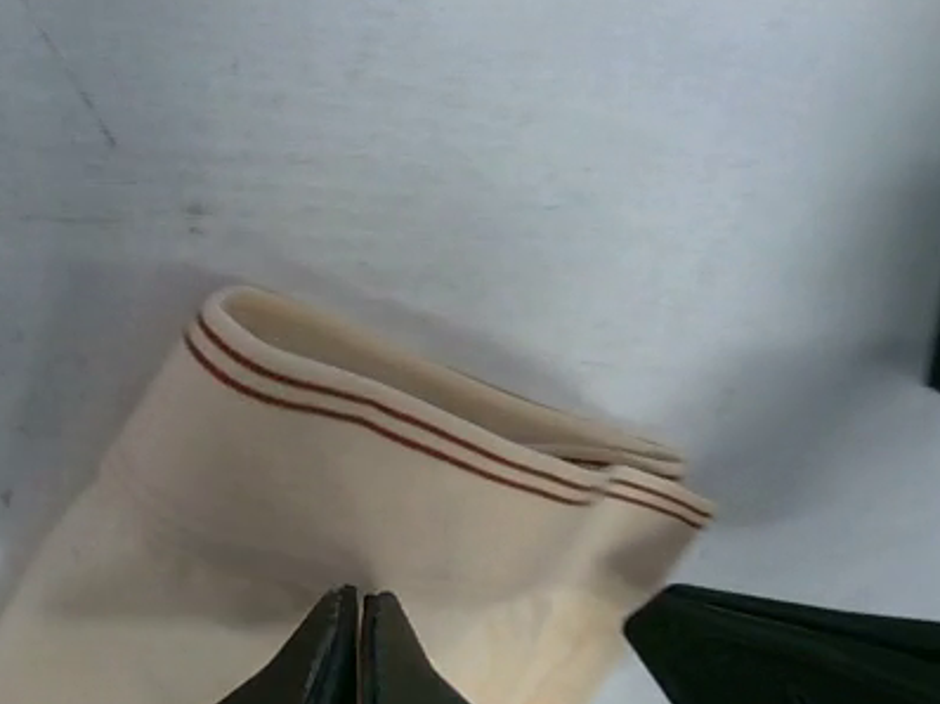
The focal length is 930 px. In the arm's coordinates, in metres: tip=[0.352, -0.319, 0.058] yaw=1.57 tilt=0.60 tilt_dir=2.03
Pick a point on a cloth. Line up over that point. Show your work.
Cloth: pixel (298, 459)
Spot straight below the gripper: (293, 513)
Error right in the picture ≈ 0.001 m
Error up in the picture ≈ 0.011 m
Picture right, in the arm's axes = (cos(yaw), sin(yaw)) = (cos(1.57), sin(1.57)) = (0.001, 1.000)
Picture up, in the arm's axes = (-sin(yaw), cos(yaw)) = (-1.000, 0.001)
Move = error right * picture right + error up * picture up = 0.001 * (0.001, 1.000) + 0.011 * (-1.000, 0.001) = (-0.011, 0.001) m
Goal = tip + move = (0.352, -0.319) + (-0.011, 0.001) = (0.341, -0.318) m
Distance to move = sqrt((-0.011)^2 + 0.001^2) = 0.011 m
Lined up already (within 0.02 m)? 0.011 < 0.02, so yes
